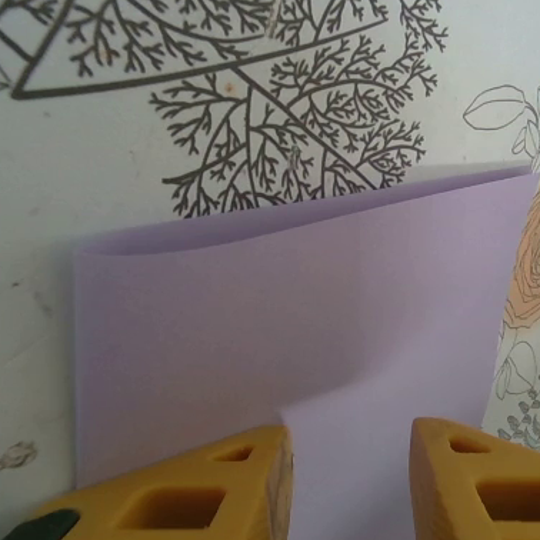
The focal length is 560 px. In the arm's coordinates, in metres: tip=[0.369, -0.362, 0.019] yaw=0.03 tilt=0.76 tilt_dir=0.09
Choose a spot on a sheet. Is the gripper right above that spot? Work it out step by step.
Sheet: pixel (317, 295)
Going straight down, the gripper lands at: (321, 427)
Error right in the image ≈ 0.000 m
Error up in the image ≈ 0.026 m
Image right, in the arm's axes = (cos(yaw), sin(yaw)) = (cos(0.03), sin(0.03)) = (1.000, 0.030)
Image up, in the arm's axes = (-sin(yaw), cos(yaw)) = (-0.030, 1.000)
Move = error right × image right + error up × image up = 0.000 × (1.000, 0.030) + 0.026 × (-0.030, 1.000) = (-0.001, 0.026) m
New position = tip + move = (0.369, -0.362) + (-0.001, 0.026) = (0.368, -0.336) m
Length of the move = √((-0.001)² + 0.026²) = 0.026 m
Lined up (within 0.02 m)? 0.026 ≥ 0.02, so no
